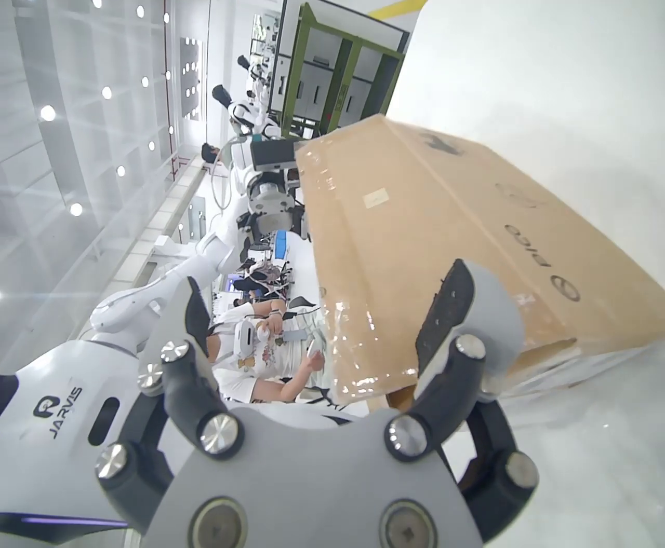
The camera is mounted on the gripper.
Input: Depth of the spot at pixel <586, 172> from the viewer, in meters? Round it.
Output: The depth is 0.22 meters.
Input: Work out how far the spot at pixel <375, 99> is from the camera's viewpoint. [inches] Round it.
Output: Roughly 70 inches.
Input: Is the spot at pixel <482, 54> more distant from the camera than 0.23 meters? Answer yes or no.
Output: yes
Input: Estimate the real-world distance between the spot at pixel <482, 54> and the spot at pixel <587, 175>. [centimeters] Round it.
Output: Roughly 27 centimeters.
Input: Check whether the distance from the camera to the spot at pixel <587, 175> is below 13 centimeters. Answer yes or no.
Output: no
